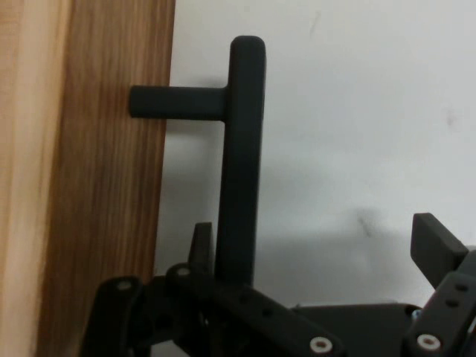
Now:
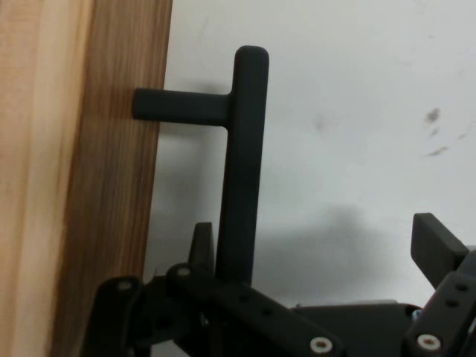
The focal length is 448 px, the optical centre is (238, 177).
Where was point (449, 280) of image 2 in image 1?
on the gripper
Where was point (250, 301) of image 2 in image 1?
on the gripper
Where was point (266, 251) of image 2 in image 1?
[404, 263]
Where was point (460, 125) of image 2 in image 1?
out of view
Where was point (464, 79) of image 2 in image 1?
out of view
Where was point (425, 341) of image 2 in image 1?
on the gripper
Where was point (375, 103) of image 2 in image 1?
out of view
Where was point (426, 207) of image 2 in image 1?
out of view
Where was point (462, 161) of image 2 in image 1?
out of view
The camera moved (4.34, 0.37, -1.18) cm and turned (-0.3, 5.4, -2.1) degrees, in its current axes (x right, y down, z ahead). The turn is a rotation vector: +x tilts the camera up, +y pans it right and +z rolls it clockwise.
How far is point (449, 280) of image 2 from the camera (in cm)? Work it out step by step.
Same point in image 1: it moves with the camera, so can't triangulate
Estimated depth ≈ 11.8 cm
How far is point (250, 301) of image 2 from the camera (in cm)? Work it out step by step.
Same point in image 1: it moves with the camera, so can't triangulate
Estimated depth ≈ 11.2 cm
